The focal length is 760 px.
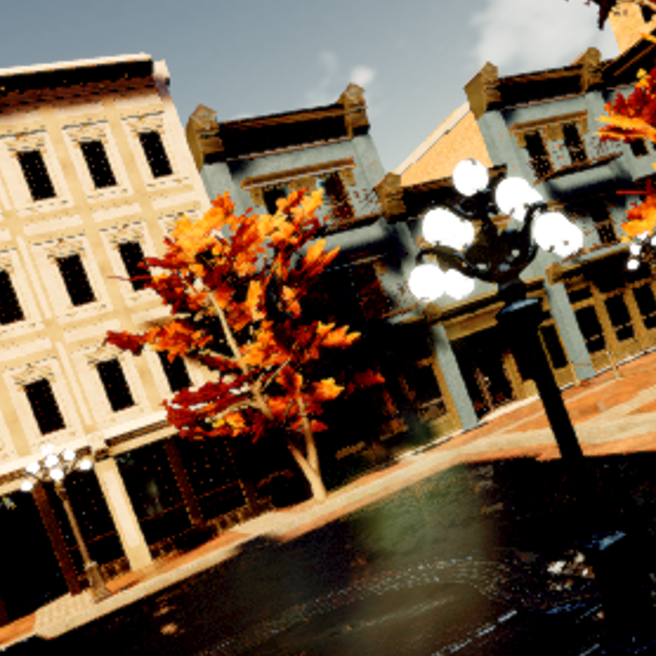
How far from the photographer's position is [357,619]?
29.0ft

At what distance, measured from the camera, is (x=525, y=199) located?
4848mm

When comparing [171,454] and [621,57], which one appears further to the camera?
[171,454]

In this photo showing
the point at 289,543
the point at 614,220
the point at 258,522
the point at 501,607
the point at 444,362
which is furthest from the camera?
the point at 614,220

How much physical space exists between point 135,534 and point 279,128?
1244 cm

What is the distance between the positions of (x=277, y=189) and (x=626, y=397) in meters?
12.2

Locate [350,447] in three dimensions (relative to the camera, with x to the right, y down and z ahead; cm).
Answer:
(79, 363, 2271)

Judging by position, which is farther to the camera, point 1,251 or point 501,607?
point 1,251

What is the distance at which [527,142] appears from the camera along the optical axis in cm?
2736

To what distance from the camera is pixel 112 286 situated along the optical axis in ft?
71.4

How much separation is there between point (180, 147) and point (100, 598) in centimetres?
1285

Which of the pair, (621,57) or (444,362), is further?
(444,362)

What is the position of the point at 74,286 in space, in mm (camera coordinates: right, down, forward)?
(-6636, -1034, 21637)

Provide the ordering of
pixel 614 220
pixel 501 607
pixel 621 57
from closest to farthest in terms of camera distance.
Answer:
pixel 501 607 < pixel 621 57 < pixel 614 220

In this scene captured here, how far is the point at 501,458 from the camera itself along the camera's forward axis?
16.4 metres

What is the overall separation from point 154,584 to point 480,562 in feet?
32.9

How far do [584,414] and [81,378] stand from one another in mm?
13163

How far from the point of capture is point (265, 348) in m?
18.0

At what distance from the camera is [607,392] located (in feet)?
64.8

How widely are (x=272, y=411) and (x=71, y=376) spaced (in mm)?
5245

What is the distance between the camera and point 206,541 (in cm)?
2093

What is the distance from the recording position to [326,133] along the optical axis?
969 inches

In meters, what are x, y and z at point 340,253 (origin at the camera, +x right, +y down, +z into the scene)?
(0.55, -2.26, 23.89)
